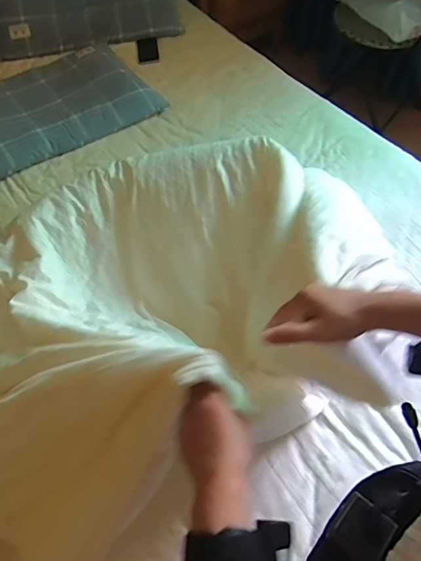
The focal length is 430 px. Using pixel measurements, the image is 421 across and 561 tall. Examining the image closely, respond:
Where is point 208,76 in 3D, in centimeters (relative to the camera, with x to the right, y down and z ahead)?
(-0.9, -71.0, 150.0)

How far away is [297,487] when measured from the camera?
0.792 m

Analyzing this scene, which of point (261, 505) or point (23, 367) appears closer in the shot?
point (23, 367)

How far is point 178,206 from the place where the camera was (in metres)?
0.919

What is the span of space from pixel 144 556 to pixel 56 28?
1.639 metres

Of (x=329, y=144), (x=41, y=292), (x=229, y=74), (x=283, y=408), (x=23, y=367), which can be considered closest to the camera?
(x=23, y=367)

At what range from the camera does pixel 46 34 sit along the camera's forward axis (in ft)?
4.944

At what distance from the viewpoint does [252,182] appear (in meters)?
0.902

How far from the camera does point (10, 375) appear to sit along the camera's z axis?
2.216ft

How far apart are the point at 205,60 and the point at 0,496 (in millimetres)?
1471

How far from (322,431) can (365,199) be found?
612 millimetres

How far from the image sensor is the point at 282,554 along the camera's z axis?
14.36 inches

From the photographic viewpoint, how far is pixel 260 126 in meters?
1.299

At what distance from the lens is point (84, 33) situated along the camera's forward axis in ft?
5.134

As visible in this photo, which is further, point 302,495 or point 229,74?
point 229,74

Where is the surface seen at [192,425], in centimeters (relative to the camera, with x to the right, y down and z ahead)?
(-1.8, 14.5, 42.5)

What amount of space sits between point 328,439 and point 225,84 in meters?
1.139

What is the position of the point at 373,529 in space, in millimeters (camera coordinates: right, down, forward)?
(154, 236, 408)

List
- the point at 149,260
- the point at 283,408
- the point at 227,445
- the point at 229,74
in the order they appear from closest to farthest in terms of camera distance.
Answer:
the point at 227,445, the point at 283,408, the point at 149,260, the point at 229,74

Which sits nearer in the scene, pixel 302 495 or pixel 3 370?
pixel 3 370

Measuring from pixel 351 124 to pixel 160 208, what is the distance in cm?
73.1

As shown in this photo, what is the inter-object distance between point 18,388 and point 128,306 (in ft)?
1.094

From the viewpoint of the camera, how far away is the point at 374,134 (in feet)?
4.230
